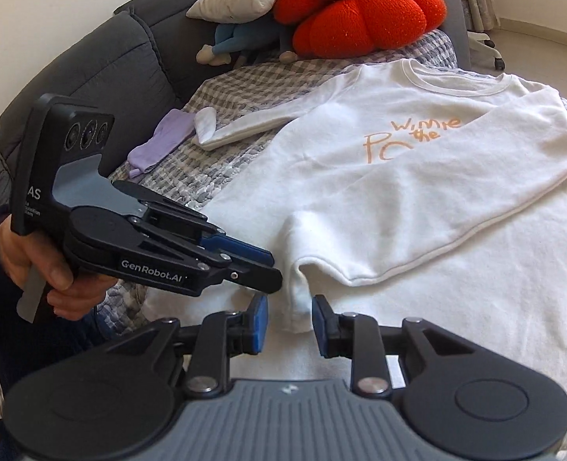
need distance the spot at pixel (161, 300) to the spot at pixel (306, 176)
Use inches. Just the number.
7.4
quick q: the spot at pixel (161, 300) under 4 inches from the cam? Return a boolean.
False
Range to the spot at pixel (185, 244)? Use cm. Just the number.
16.5
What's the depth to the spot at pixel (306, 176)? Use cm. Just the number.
28.9
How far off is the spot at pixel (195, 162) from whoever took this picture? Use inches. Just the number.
18.2
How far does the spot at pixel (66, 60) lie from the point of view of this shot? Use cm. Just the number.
57.2
